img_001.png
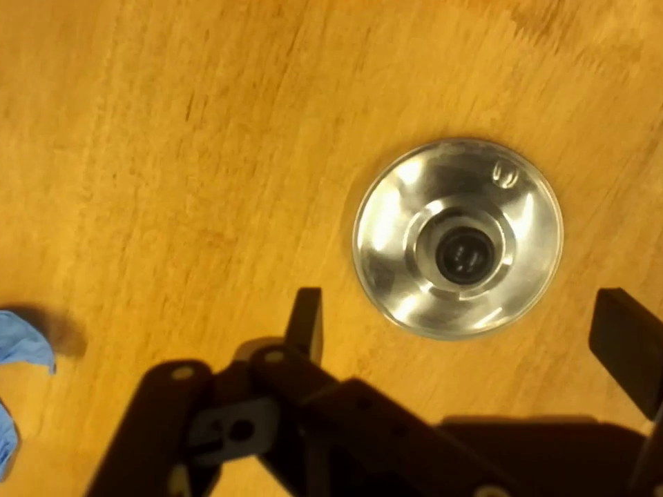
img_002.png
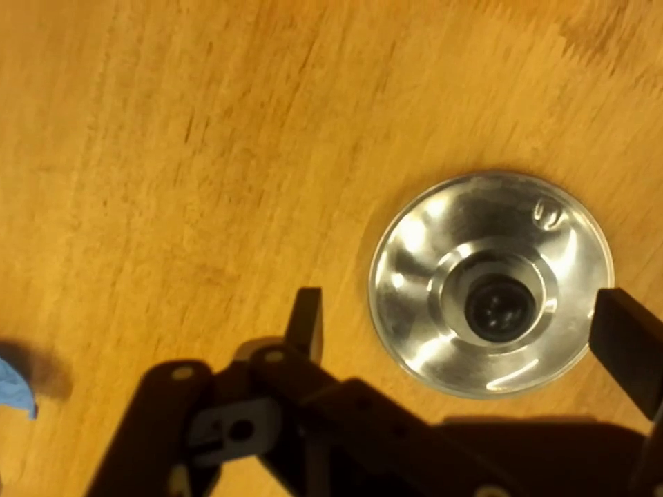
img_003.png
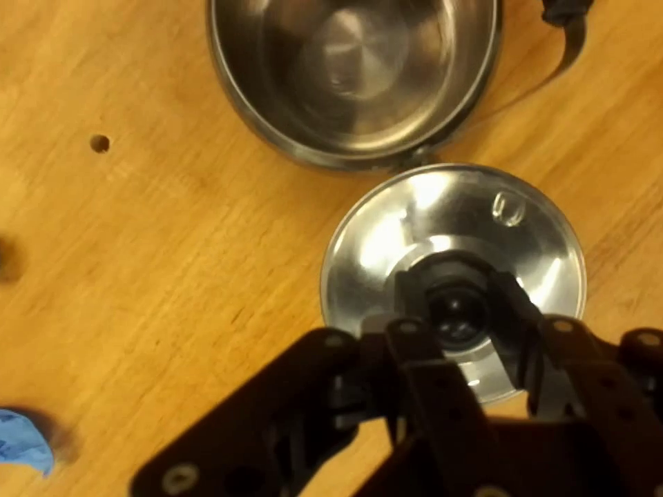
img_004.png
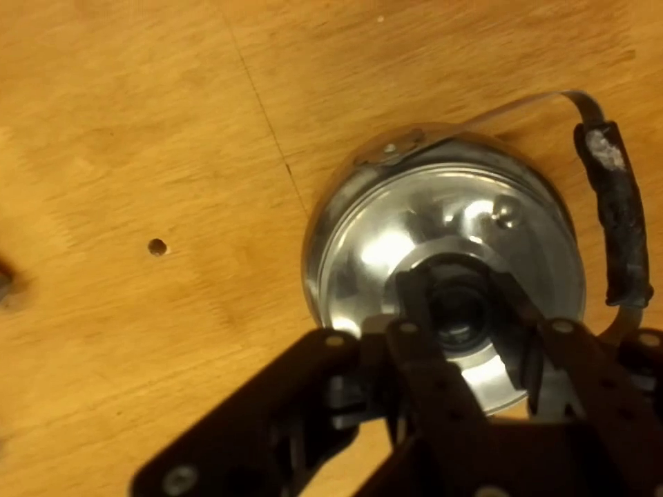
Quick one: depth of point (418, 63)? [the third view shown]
I'd estimate 9 in.

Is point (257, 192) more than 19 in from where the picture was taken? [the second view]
No.

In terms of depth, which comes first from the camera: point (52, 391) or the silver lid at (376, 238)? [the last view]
Closer: the silver lid at (376, 238)

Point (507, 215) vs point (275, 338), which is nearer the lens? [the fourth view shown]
Point (507, 215).

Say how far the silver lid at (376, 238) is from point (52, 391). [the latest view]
Estimated: 9 in.

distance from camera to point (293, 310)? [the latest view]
That's 11 in.

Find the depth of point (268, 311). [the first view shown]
It's 10 in away.

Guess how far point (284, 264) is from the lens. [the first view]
It's about 10 in away.

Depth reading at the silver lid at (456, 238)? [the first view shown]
Depth: 8 in.

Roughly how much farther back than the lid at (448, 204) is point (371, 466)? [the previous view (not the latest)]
Roughly 5 in.

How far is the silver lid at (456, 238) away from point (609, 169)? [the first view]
Close to 3 in.

